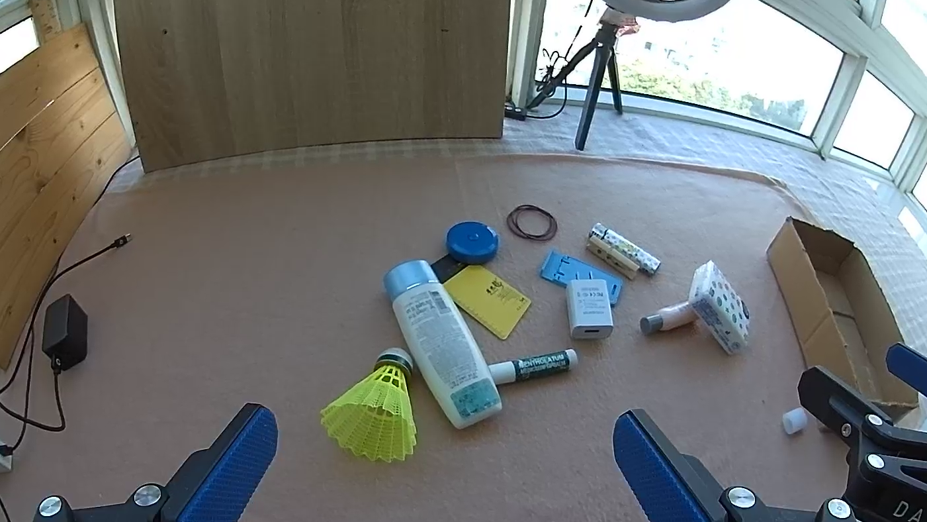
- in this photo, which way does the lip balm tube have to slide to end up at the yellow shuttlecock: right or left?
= left
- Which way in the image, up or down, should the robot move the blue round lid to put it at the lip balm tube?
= down
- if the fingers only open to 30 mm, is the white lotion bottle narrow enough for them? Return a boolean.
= false
